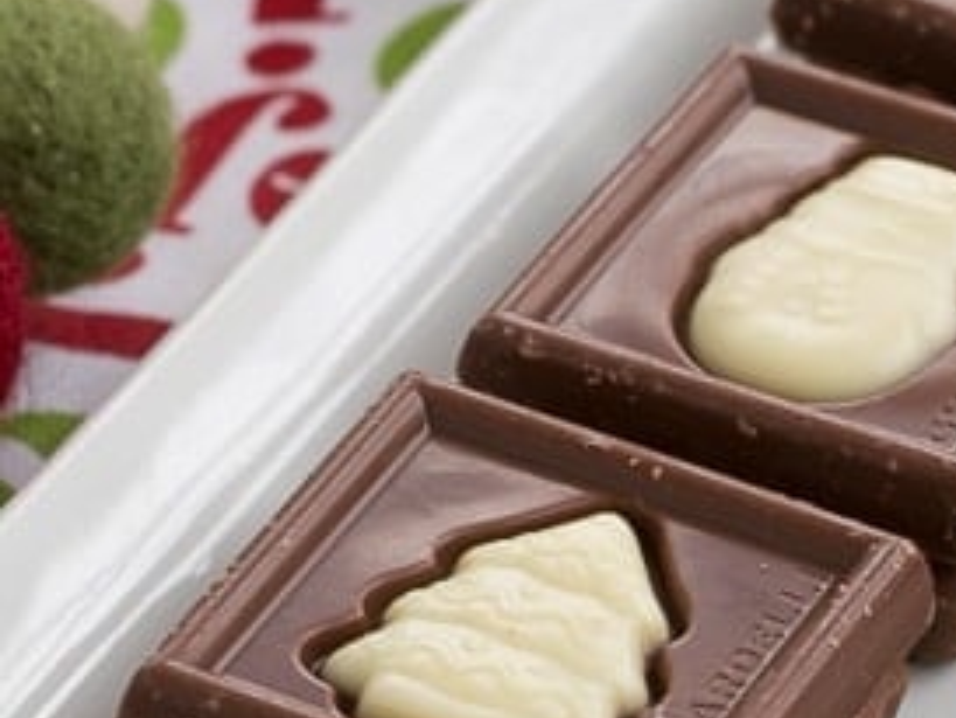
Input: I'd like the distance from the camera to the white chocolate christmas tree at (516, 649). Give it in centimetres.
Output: 47.9
